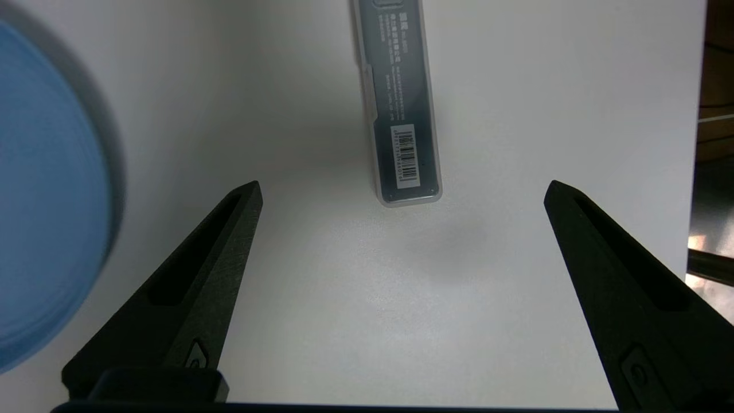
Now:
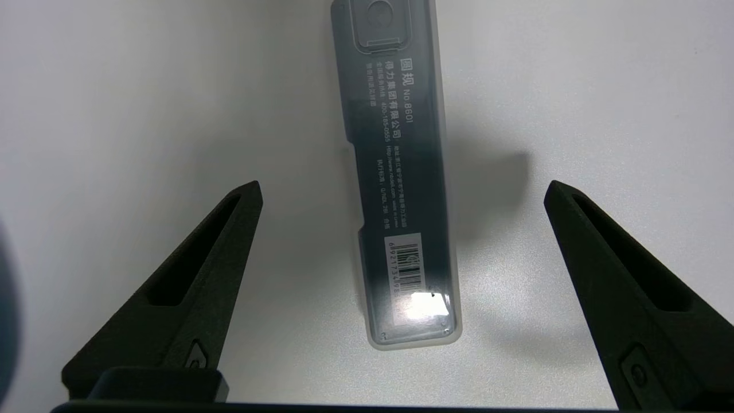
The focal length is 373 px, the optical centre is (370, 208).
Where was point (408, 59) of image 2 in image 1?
[404, 13]
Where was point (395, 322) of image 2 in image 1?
[398, 186]
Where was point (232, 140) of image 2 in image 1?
[285, 68]
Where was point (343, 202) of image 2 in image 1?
[360, 112]
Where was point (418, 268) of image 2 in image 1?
[413, 148]
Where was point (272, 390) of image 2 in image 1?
[307, 253]
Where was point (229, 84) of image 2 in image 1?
[285, 31]
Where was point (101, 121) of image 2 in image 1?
[194, 54]
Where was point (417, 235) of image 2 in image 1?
[411, 125]
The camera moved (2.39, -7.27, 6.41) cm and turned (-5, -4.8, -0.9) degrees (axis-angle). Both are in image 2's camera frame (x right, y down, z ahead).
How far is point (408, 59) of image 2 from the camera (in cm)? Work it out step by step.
In image 1: (404, 13)
Lens distortion: small
Corrected for the turn = (404, 13) rotated by (5, 4.8, 0.9) degrees = (442, -32)
Shift in y = -32 - 59 = -91 px
Pixels from centre = -32 - 208 = -240 px
Depth = (focal length · move down - pixels from centre · move ahead) / shift = (373 · (-7.27) - (-240) · 6.41) / (-91) = (-2711.71 - (-1538.4)) / (-91) = -1173.31 / (-91) = 12.9 cm
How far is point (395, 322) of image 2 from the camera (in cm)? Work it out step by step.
In image 1: (398, 186)
Lens distortion: small
Corrected for the turn = (398, 186) rotated by (5, 4.8, 0.9) degrees = (431, 153)
Shift in y = 153 - 322 = -169 px
Pixels from centre = 153 - 208 = -55 px
Depth = (focal length · move down - pixels from centre · move ahead) / shift = (373 · (-7.27) - (-55) · 6.41) / (-169) = (-2711.71 - (-352.55)) / (-169) = -2359.16 / (-169) = 14.0 cm
